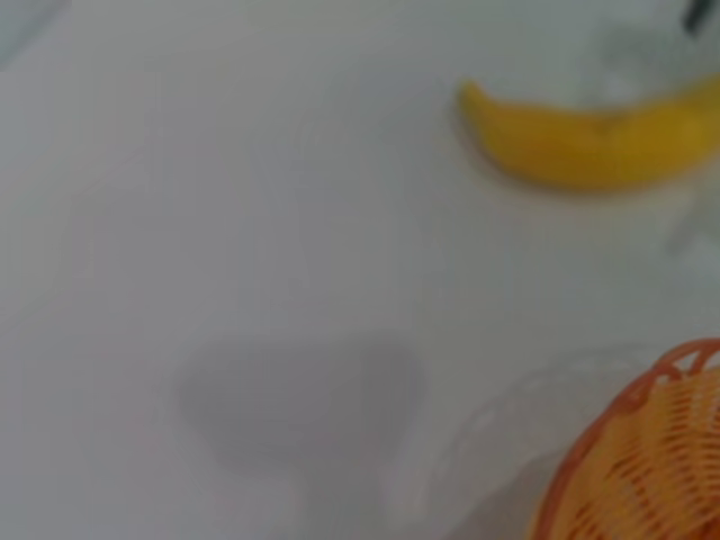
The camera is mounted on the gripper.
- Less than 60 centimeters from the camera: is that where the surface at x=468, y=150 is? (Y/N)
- Y
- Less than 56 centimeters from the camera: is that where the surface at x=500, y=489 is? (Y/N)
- Y
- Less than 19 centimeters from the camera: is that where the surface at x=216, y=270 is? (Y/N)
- N
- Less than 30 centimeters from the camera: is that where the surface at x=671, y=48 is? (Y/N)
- N
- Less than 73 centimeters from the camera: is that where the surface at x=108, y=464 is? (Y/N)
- Y
